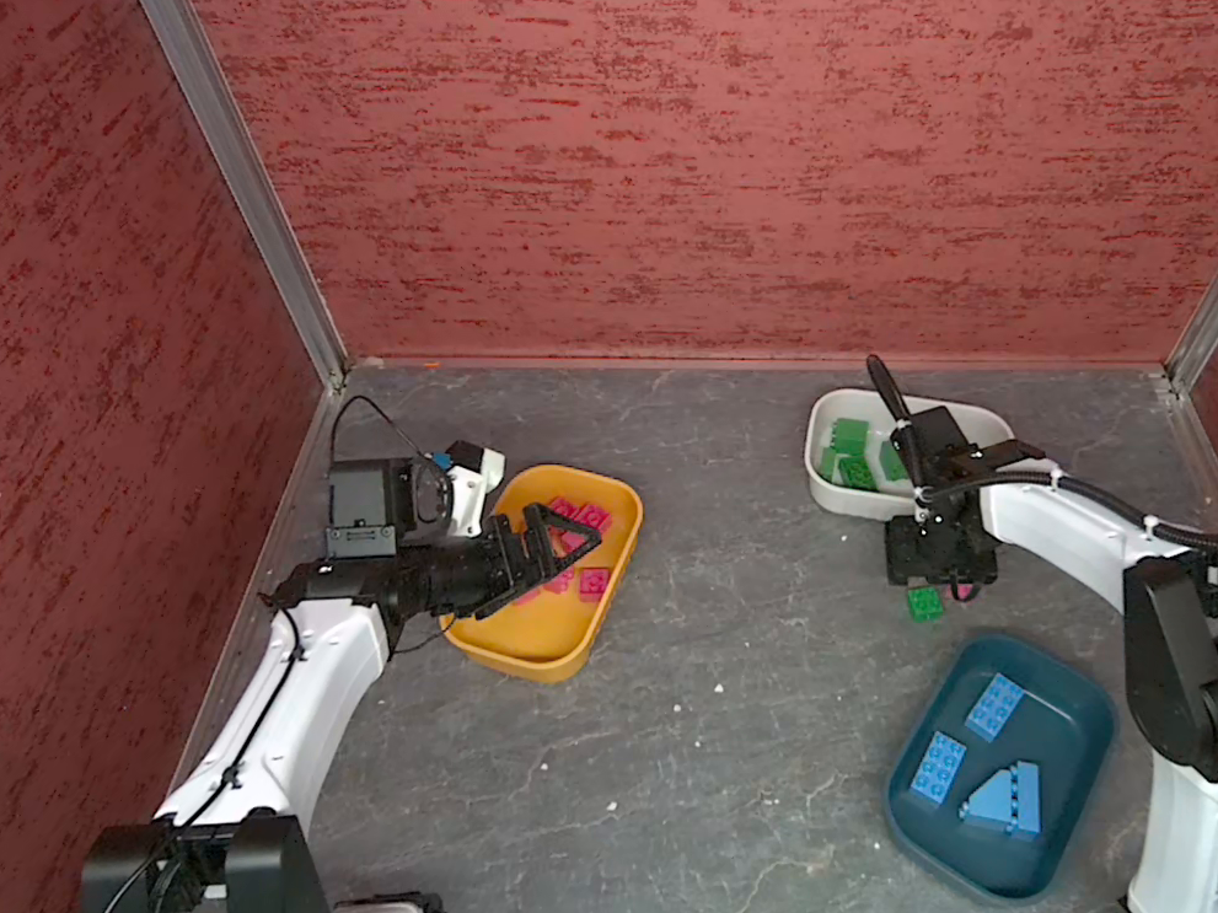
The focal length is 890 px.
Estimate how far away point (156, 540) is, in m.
0.885
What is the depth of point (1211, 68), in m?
0.959
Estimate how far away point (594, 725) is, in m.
0.913
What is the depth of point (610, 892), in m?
0.811
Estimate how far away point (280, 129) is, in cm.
101.2
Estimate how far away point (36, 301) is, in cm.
73.1
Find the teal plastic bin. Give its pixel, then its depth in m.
(1064, 720), 0.915 m
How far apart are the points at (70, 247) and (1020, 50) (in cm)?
92.5
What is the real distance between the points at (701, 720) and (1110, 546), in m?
0.477
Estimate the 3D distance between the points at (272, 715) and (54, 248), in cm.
52.1
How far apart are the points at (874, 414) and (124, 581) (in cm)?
85.2
